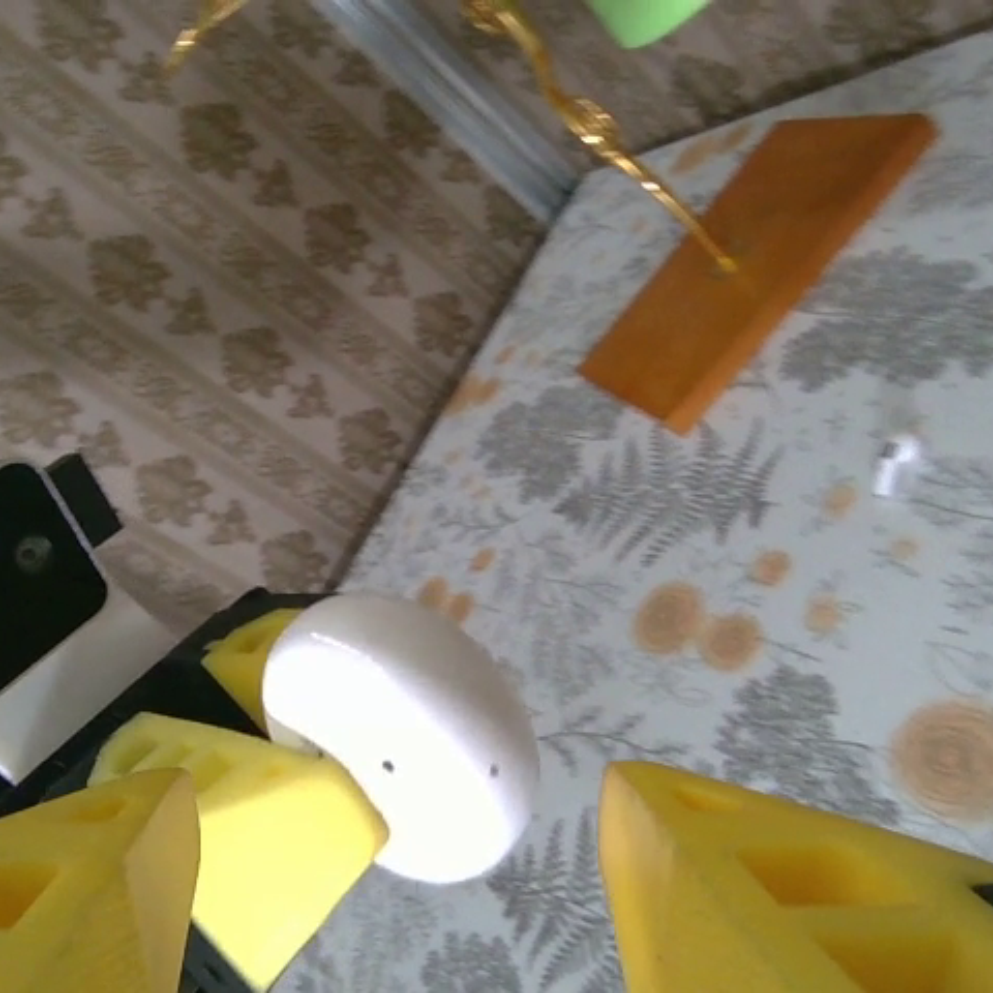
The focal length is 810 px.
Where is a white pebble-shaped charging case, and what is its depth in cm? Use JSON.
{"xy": [396, 739], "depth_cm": 11.4}
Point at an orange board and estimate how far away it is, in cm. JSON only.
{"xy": [756, 259], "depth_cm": 48.0}
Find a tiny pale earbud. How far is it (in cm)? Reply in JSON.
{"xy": [896, 460], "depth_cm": 34.6}
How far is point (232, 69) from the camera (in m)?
0.709
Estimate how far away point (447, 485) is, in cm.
66.7
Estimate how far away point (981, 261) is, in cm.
37.4
